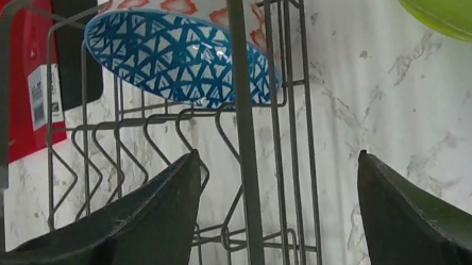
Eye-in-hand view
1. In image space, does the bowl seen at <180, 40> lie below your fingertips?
No.
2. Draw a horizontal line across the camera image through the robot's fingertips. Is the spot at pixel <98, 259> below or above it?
Below.
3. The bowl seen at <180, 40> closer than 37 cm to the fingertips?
Yes.
